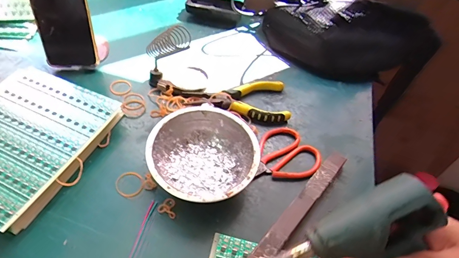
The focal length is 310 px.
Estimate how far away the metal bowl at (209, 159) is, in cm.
37.3
